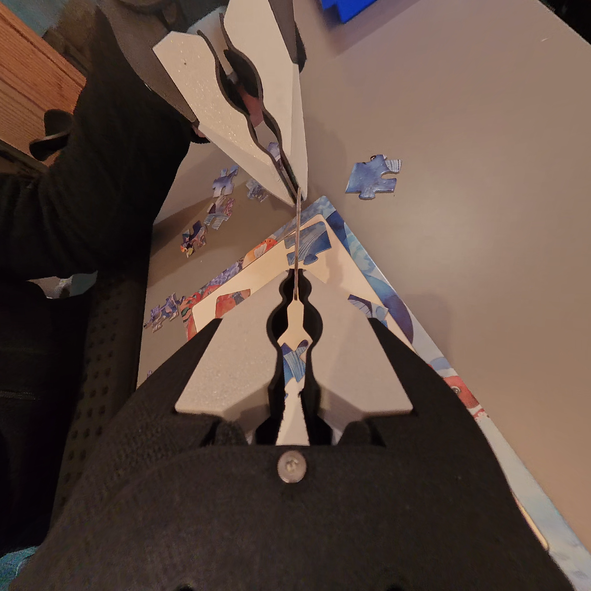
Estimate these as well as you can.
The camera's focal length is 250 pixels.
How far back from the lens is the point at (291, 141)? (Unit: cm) approx. 13.4 cm
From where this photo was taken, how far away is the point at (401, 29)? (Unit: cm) approx. 28.0 cm
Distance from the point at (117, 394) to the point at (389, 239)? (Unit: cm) approx. 34.2 cm
